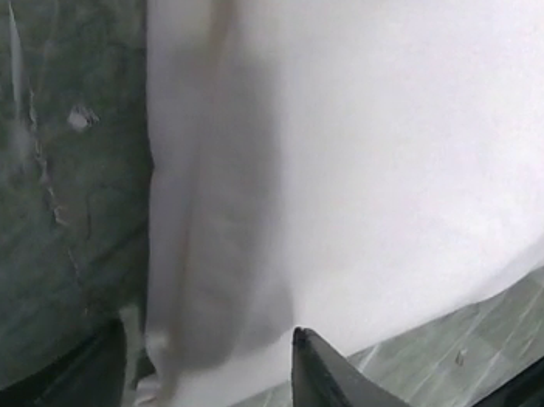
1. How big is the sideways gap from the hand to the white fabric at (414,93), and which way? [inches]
right 1.8in
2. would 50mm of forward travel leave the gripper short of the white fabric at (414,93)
no
